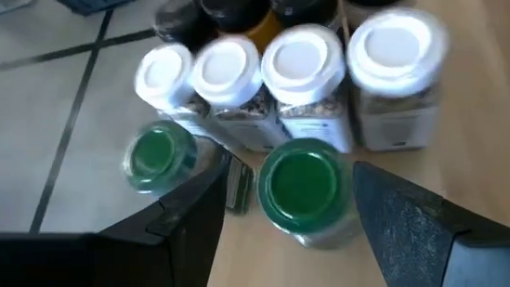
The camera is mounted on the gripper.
Would a right-to-left scan of this photo reach the white-lidded jar located at column 398, row 46 before the green-lidded spice jar located at column 168, row 156?
yes
If the green-lidded spice jar located at column 168, row 156 tows the white-lidded jar located at column 398, row 46 behind it, which way is the pair heading in the image, left or right?
left
